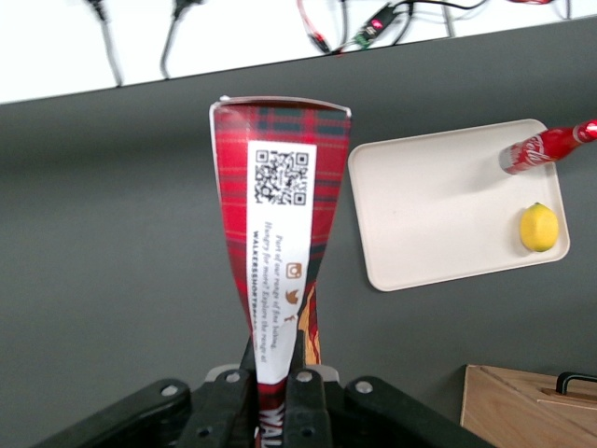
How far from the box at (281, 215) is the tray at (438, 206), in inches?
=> 24 inches.
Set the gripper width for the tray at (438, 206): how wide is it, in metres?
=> 0.27 metres.
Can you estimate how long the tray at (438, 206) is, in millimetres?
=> 379 millimetres.
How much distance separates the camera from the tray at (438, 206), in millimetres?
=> 654 millimetres.
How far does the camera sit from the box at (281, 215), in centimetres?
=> 10 centimetres.
